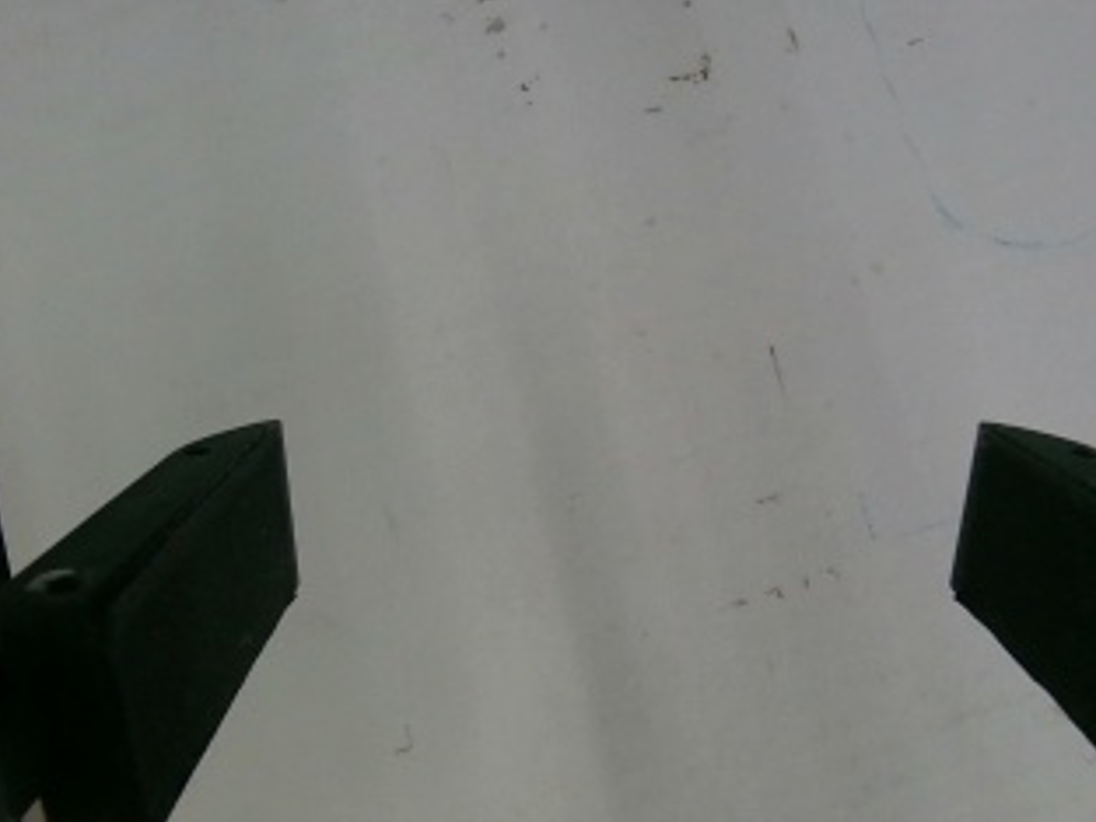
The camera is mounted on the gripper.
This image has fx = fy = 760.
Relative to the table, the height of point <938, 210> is 0 mm.
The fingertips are 117 mm off the table.
